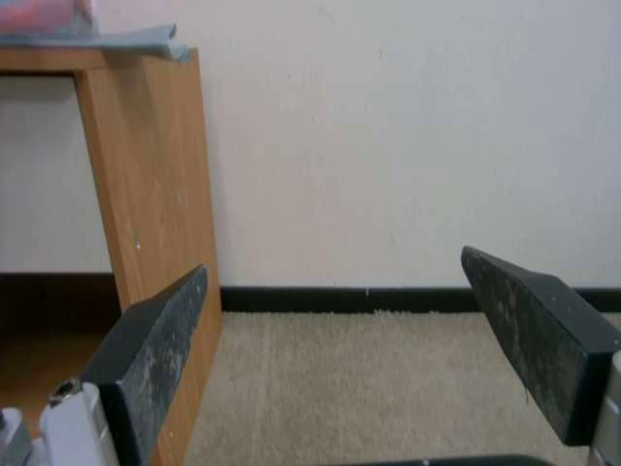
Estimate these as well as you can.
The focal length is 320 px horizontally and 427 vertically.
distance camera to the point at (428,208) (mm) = 734
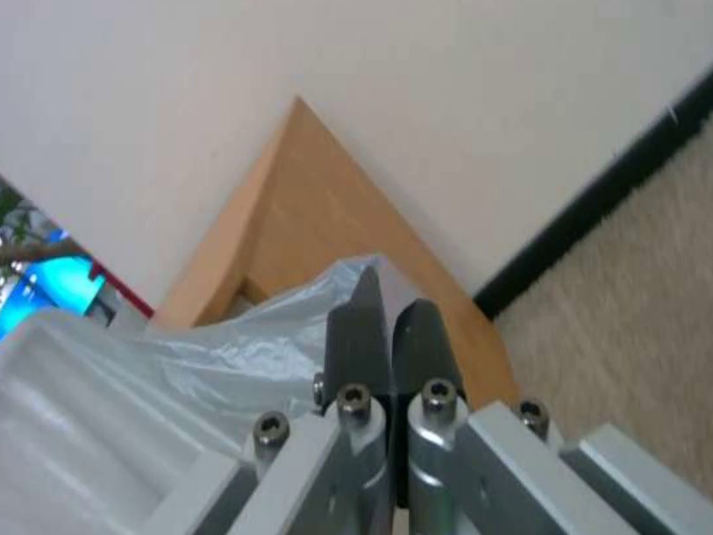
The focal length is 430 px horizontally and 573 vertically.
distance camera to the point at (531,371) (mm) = 665
